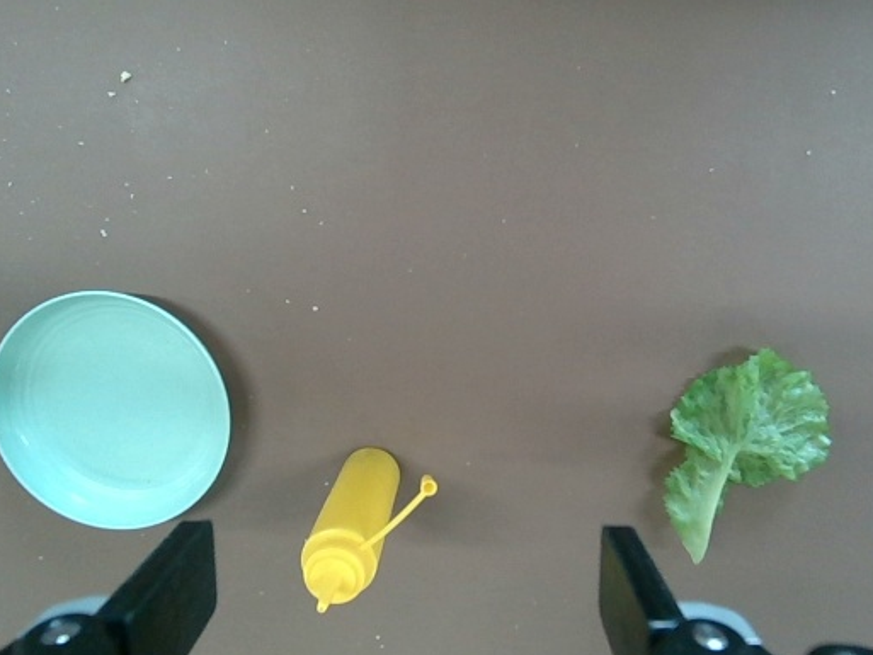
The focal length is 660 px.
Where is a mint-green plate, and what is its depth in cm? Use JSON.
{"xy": [106, 392], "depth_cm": 54.1}
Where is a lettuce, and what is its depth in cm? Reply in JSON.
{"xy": [749, 421], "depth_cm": 50.8}
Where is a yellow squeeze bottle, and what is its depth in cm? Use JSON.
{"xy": [341, 553], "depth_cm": 39.9}
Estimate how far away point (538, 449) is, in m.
0.538
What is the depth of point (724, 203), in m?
0.498
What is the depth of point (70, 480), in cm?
55.0
